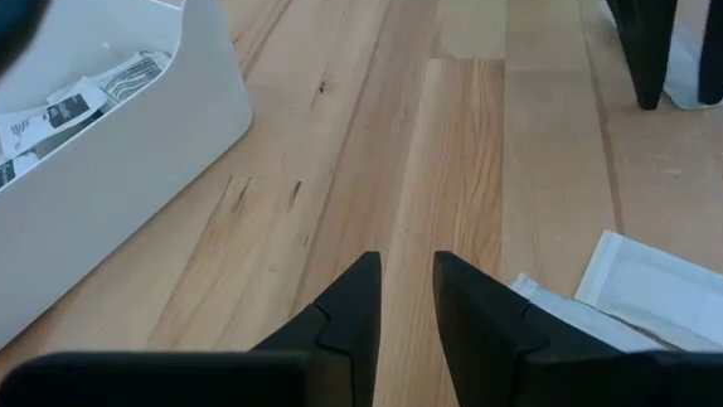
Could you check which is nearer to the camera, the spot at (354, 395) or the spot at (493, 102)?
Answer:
the spot at (354, 395)
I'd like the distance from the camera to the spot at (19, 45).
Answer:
9.6 inches, roughly.
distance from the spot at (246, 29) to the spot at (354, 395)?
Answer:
Roughly 11.7 inches.
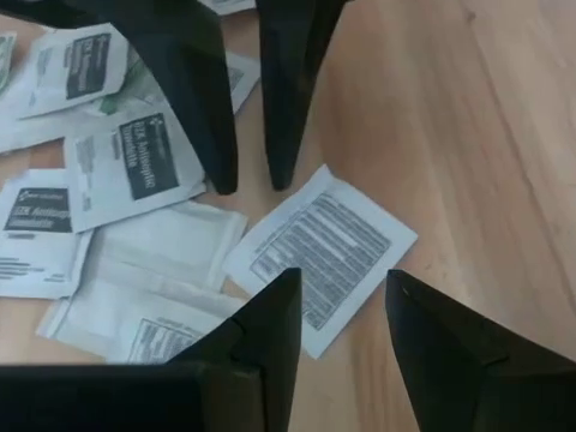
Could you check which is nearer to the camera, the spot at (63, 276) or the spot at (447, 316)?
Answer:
the spot at (447, 316)
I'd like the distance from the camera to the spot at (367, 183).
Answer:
5.9 inches, roughly.
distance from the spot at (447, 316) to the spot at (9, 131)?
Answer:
Roughly 8.2 inches.
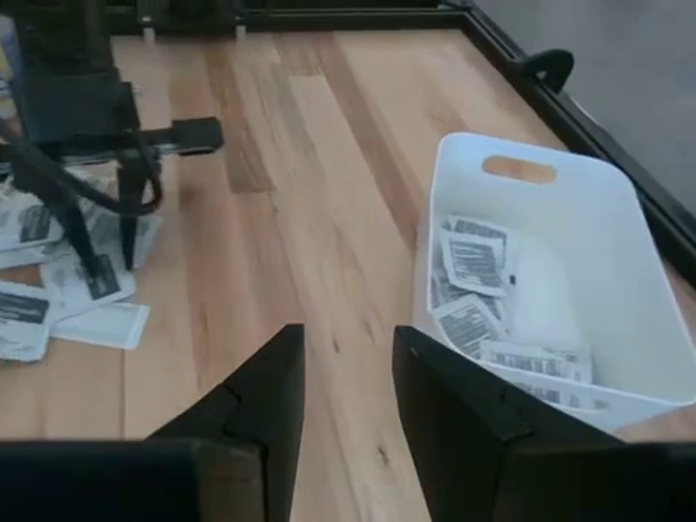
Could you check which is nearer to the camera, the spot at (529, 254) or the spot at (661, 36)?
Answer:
the spot at (529, 254)
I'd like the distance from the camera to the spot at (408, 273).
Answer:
14.6 inches, roughly.
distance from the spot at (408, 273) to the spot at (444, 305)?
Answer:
Roughly 1.6 inches.
